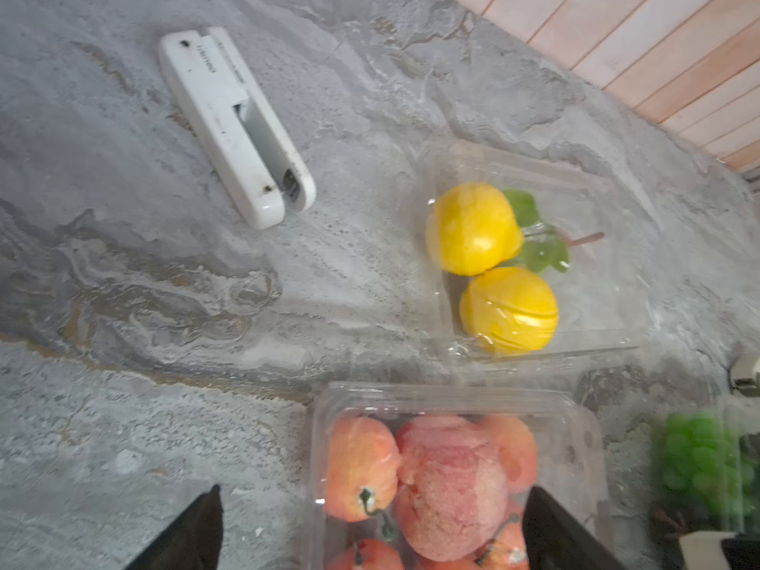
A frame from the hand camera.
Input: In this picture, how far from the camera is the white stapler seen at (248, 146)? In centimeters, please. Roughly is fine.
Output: 20 cm
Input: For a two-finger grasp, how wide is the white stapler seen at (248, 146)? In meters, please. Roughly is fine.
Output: 0.04 m
